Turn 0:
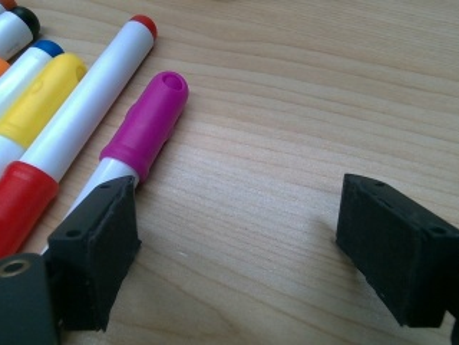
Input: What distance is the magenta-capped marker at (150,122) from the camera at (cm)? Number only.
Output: 11.1
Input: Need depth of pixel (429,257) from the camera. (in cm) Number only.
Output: 6.3
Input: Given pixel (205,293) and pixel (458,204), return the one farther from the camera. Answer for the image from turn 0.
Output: pixel (458,204)
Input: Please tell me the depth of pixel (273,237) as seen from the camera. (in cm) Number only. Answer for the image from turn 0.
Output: 10.7
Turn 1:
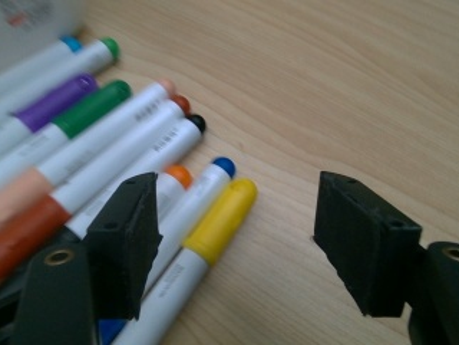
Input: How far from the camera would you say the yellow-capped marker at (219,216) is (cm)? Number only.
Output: 14.7
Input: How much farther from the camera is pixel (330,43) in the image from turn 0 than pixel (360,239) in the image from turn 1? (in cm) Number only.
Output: 8.0
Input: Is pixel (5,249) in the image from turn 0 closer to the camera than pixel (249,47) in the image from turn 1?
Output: Yes.
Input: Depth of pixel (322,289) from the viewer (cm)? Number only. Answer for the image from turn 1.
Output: 15.3
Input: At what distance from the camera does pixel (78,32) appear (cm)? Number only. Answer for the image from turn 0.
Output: 15.7
